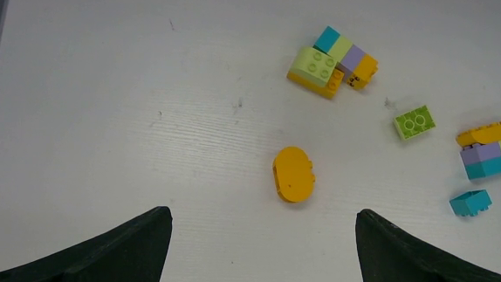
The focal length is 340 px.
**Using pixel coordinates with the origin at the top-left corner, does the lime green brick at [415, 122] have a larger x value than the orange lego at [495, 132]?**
no

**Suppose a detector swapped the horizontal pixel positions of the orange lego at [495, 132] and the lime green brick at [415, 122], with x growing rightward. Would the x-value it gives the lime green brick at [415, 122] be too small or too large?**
too large

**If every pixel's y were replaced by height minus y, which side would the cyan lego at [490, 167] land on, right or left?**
right

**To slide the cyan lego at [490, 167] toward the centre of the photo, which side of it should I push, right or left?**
right

